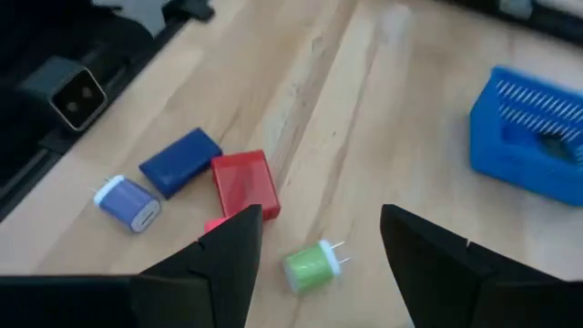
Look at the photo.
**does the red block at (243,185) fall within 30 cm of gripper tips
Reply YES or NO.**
YES

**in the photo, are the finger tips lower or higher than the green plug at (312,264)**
higher

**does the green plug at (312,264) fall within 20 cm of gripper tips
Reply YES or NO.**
YES

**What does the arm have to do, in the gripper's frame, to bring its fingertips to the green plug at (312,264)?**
right 0.3 cm, down 8.1 cm, forward 7.2 cm

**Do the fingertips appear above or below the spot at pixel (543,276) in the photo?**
above

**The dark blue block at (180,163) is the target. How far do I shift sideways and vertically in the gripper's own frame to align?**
left 10.2 cm, down 2.7 cm

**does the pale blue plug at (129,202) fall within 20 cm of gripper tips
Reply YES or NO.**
YES

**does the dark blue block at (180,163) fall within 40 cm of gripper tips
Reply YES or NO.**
YES

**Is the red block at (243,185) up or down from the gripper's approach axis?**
down

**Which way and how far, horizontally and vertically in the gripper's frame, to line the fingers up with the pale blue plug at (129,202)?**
left 12.7 cm, down 4.2 cm

